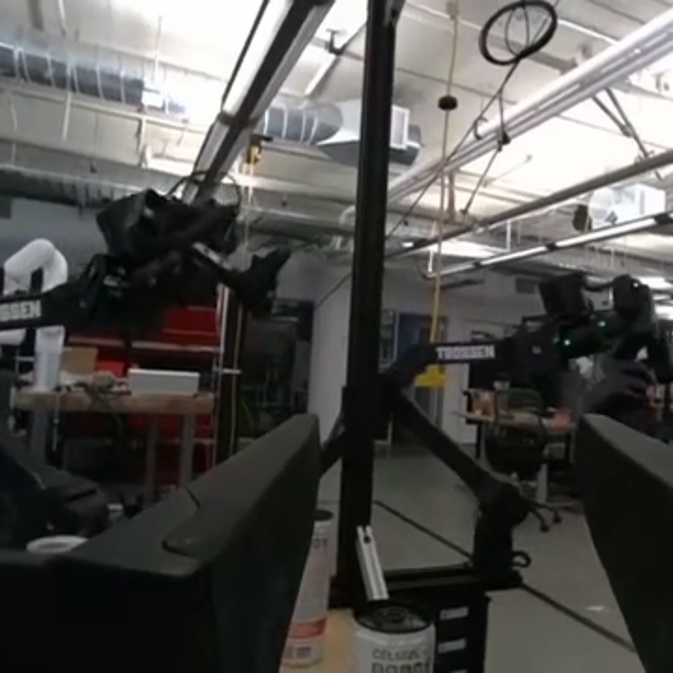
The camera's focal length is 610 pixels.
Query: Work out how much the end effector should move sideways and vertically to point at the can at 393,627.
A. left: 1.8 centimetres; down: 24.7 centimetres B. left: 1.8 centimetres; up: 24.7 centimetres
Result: A
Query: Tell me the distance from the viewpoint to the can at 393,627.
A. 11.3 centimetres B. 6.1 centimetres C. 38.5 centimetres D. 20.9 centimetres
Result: C
